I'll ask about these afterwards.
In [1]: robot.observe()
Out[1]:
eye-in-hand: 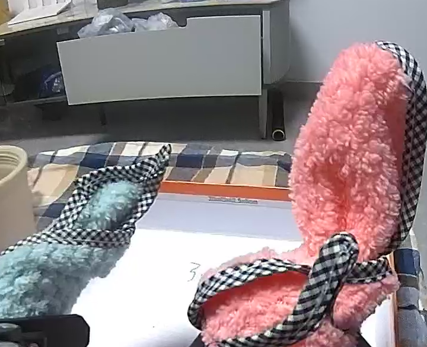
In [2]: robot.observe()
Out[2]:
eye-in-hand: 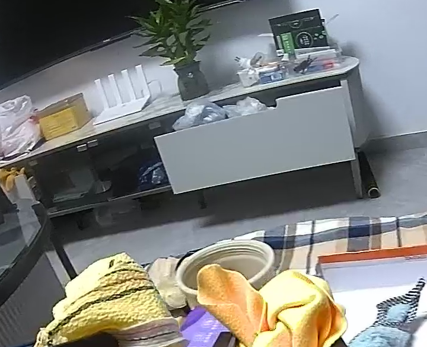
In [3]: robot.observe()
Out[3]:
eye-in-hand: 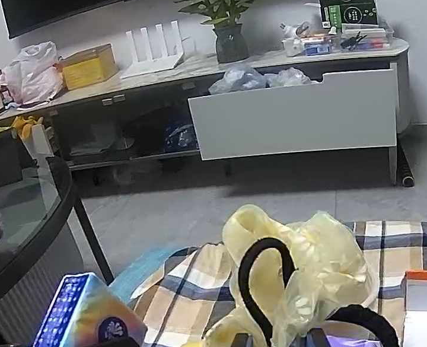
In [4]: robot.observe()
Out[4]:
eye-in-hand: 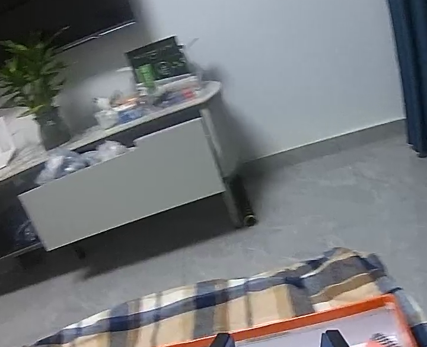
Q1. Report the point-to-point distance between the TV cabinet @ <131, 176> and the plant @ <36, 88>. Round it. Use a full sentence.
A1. The distance separating the TV cabinet @ <131, 176> and the plant @ <36, 88> is roughly 0.5 metres.

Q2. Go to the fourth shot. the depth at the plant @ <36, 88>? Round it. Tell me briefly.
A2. The plant @ <36, 88> lies at roughly 1.4 metres from the camera.

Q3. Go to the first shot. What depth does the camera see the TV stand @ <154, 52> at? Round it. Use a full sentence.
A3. The image puts the TV stand @ <154, 52> at a depth of 1.2 metres.

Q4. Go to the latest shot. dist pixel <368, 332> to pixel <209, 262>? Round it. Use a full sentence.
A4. In the real scene, pixel <368, 332> and pixel <209, 262> are separated by 1.0 metres, point to point.

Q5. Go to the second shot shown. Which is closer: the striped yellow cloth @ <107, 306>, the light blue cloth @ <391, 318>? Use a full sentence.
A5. In the depth comparison of the striped yellow cloth @ <107, 306> and the light blue cloth @ <391, 318>, the closer one is the striped yellow cloth.

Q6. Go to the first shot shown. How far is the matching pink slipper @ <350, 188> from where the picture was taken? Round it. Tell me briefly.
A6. The matching pink slipper @ <350, 188> sits 0.1 metres from the camera.

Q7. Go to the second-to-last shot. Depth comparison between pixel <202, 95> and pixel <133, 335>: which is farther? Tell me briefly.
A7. For pixel <202, 95> versus pixel <133, 335>, the deeper object is pixel <202, 95>.

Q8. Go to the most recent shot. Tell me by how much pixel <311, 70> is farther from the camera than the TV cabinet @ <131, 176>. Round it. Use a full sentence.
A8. The difference in camera distance, pixel <311, 70> minus the TV cabinet @ <131, 176>, is 0.4 metres.

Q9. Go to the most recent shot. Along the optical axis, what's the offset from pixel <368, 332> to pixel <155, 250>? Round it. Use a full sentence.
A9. With pixel <368, 332> set to zero depth, pixel <155, 250> sits at 1.2 metres.

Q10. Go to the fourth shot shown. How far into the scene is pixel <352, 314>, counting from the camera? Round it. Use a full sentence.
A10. As far as I can tell, pixel <352, 314> is 0.4 metres from the camera.

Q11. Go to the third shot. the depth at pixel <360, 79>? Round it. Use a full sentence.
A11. From where the picture was taken, pixel <360, 79> is about 1.2 metres away.

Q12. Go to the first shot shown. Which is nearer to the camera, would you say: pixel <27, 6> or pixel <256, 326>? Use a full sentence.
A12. Between pixel <27, 6> and pixel <256, 326>, the one closer to the camera is pixel <256, 326>.

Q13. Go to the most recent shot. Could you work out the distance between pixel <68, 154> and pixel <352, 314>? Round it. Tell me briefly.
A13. From pixel <68, 154> to pixel <352, 314> it is 1.1 metres.

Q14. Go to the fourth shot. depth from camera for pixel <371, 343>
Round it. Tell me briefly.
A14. Pixel <371, 343> sits 0.3 metres from the camera.

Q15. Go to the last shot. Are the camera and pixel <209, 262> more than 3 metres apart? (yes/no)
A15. no

